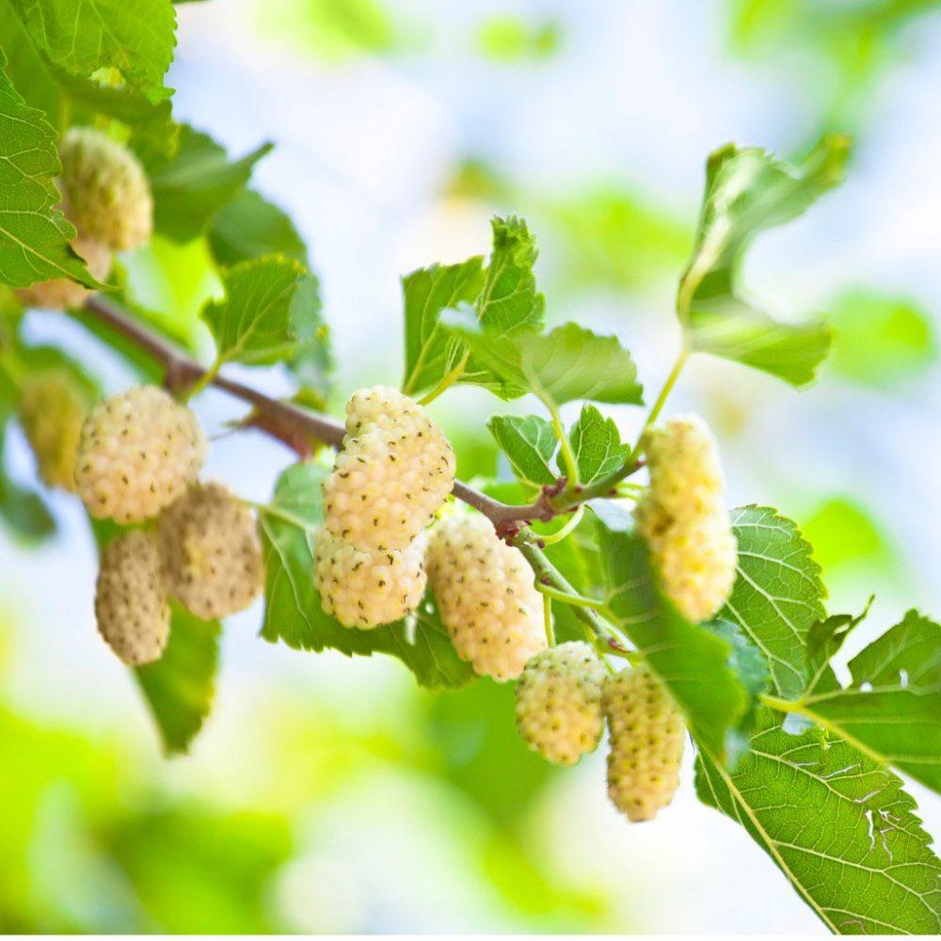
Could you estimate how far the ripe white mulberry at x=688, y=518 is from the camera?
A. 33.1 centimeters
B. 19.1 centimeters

B

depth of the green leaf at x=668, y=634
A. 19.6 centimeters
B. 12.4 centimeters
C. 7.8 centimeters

A

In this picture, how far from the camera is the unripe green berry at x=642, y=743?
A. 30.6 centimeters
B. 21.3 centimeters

B

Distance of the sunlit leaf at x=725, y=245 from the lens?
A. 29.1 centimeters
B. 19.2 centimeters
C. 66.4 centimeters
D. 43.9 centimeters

B

